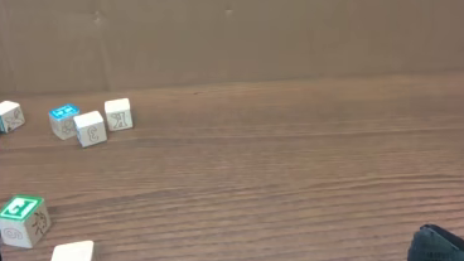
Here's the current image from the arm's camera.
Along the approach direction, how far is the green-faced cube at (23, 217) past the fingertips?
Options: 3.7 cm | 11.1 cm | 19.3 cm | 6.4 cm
19.3 cm

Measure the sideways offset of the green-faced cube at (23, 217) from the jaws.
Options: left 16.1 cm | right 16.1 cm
left 16.1 cm

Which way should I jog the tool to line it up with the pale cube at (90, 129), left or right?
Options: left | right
left

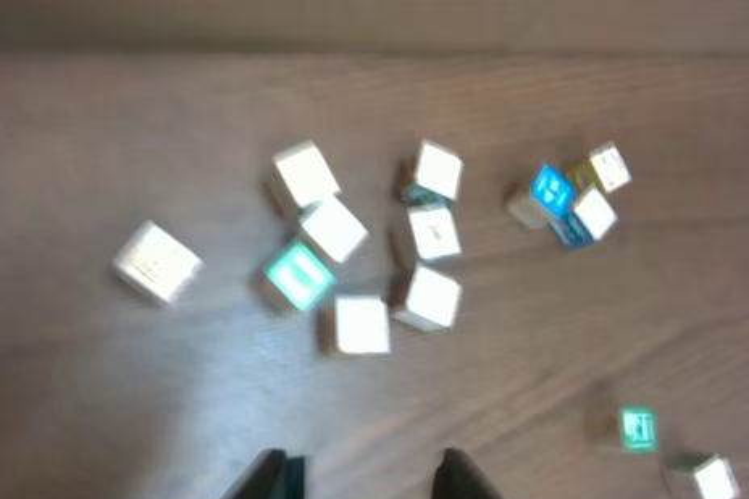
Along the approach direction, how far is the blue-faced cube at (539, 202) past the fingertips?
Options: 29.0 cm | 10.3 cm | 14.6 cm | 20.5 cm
29.0 cm

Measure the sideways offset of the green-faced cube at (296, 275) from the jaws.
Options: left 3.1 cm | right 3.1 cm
left 3.1 cm

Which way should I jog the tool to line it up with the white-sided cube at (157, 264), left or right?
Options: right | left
left

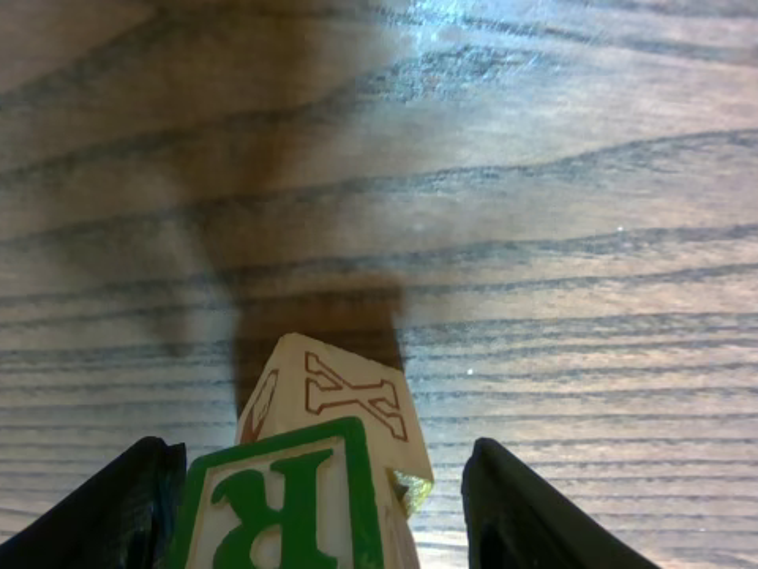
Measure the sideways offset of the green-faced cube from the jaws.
left 0.3 cm

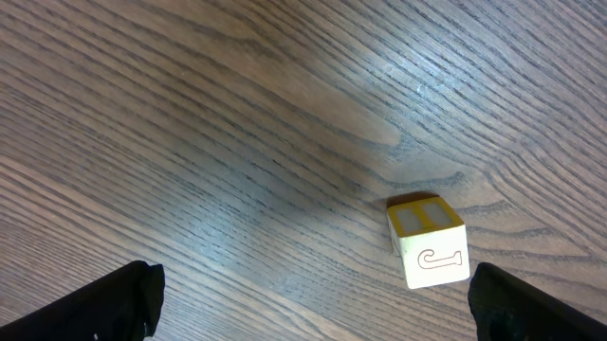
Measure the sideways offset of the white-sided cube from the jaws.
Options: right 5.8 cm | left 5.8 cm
right 5.8 cm

